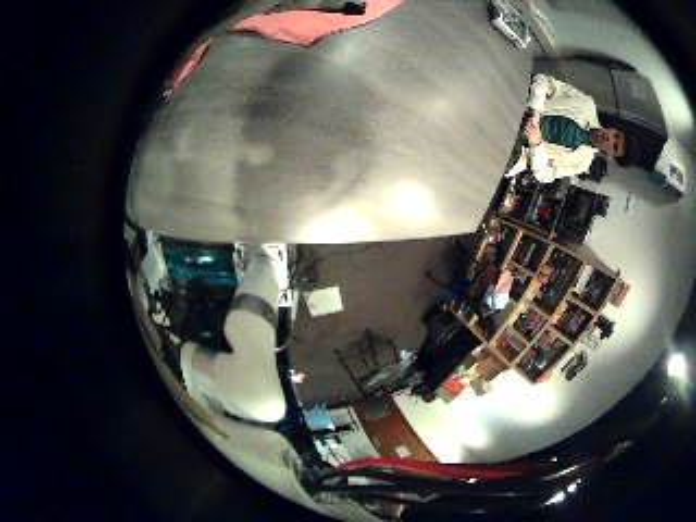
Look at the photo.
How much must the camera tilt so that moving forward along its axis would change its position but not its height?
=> 56°
